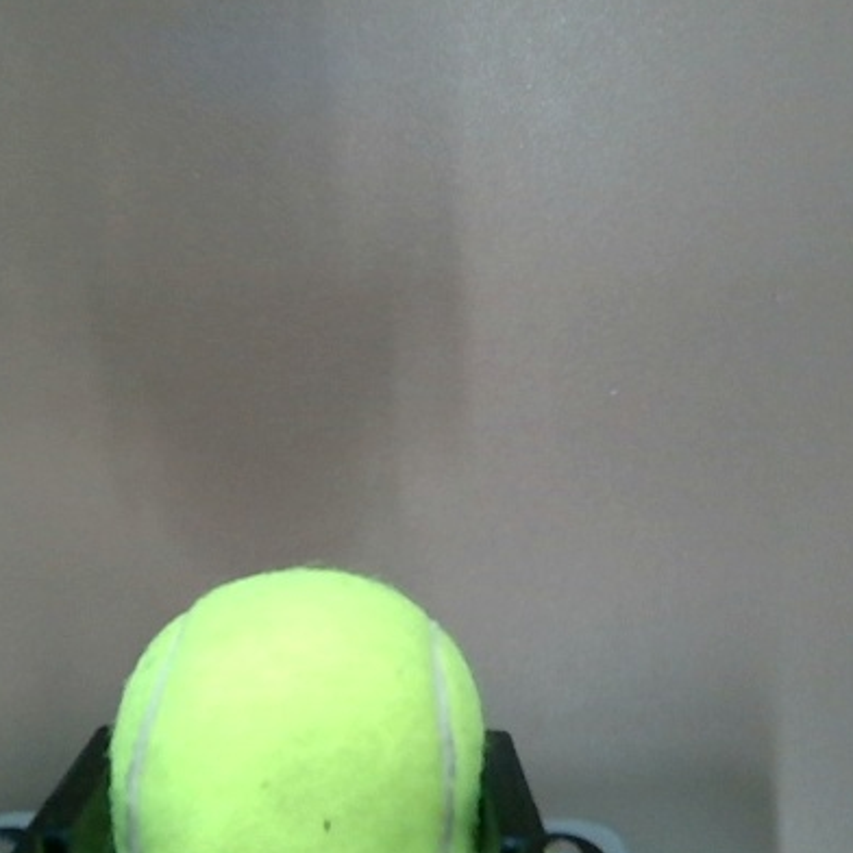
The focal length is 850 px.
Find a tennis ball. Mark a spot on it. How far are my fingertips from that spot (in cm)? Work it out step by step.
Where the fingertips would meet: pixel (308, 771), depth ≈ 16.4 cm
Tennis ball: pixel (299, 734), depth ≈ 12.2 cm
Forward = object depth − fingertip depth = 12.2 − 16.4 = -4.2 cm
Right of the fingertips ≈ 0.1 cm
Down from the fingertips ≈ -2.1 cm
Distance = √(forward² + right² + down²) = √((-4.2)² + 0.1² + (-2.1)²) = 4.7 cm
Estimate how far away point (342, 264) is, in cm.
21.2
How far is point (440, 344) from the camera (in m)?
0.215
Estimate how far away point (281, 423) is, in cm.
21.9
